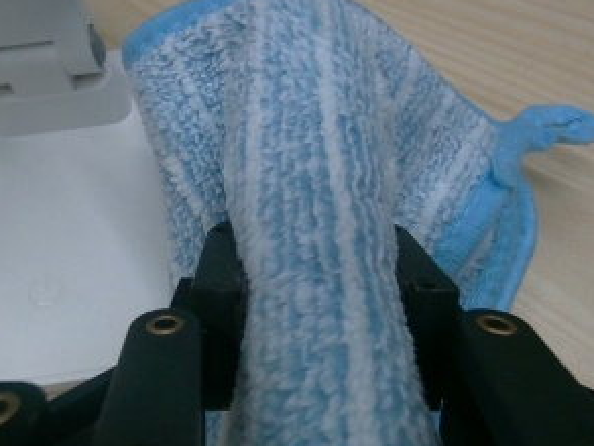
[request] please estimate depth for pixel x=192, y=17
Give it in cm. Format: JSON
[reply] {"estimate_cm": 9.2}
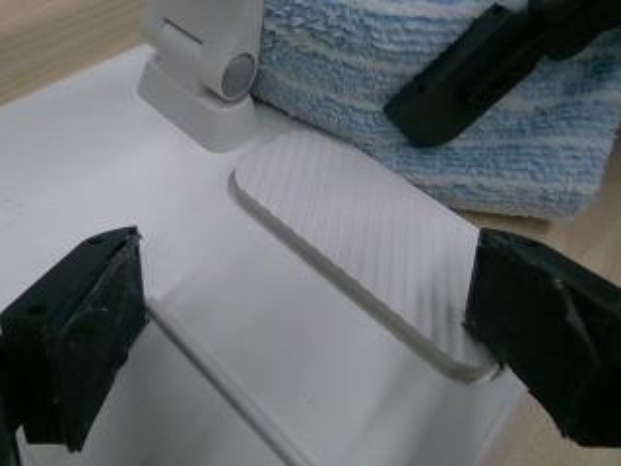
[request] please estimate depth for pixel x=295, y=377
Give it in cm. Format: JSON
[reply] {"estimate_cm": 9.7}
